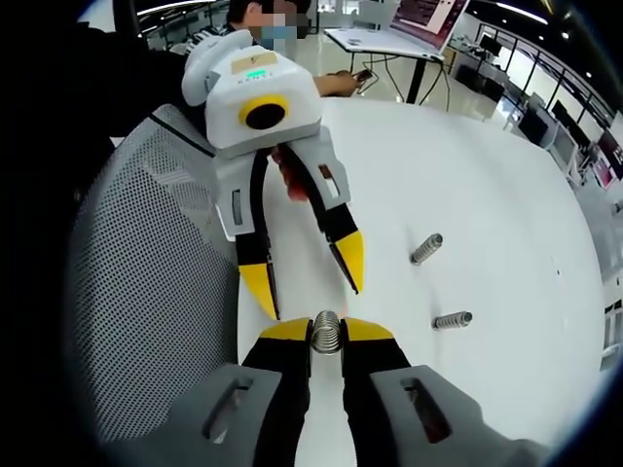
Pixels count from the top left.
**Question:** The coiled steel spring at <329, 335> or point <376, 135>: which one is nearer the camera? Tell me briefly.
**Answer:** Looks like the coiled steel spring at <329, 335>.

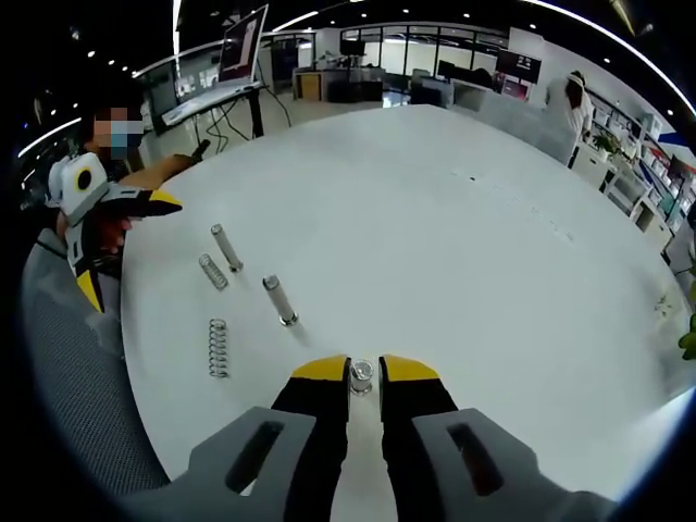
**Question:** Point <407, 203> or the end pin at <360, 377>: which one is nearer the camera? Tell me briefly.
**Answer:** Looks like the end pin at <360, 377>.

